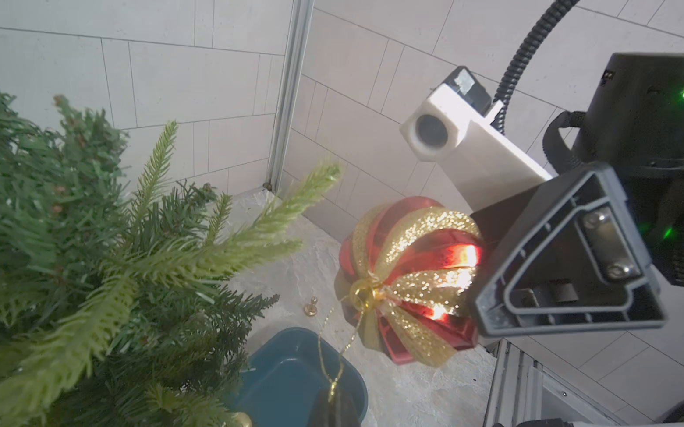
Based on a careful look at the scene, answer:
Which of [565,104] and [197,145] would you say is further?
[197,145]

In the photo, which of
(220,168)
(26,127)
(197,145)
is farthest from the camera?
(220,168)

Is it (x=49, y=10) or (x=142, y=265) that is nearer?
(x=142, y=265)

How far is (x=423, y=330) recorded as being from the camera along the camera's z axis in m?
0.118

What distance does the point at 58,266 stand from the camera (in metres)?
0.123

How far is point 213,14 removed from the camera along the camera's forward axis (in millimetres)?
523

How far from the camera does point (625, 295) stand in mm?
125

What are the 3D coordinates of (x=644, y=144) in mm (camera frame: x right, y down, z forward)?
(187, -39, 187)

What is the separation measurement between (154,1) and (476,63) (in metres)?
0.537

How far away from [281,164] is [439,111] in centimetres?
70.3

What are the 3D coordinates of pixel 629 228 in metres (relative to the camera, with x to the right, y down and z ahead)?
(0.127, 0.006, 0.132)

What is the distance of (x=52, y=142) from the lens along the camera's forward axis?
0.154 metres

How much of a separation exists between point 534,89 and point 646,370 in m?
0.531

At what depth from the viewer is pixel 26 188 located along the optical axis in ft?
0.443

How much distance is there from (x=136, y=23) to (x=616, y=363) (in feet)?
3.300

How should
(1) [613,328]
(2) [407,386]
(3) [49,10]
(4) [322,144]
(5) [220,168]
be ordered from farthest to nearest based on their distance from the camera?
(4) [322,144]
(5) [220,168]
(2) [407,386]
(3) [49,10]
(1) [613,328]

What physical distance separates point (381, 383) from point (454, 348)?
16.80 inches

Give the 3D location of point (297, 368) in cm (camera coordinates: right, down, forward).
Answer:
(-7.2, 23.3, 46.1)

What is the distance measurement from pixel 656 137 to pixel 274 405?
473 mm

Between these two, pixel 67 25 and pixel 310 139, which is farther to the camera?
pixel 310 139

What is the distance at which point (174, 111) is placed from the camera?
21.56 inches

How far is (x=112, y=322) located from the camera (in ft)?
0.337

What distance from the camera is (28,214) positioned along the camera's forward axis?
10.9 cm
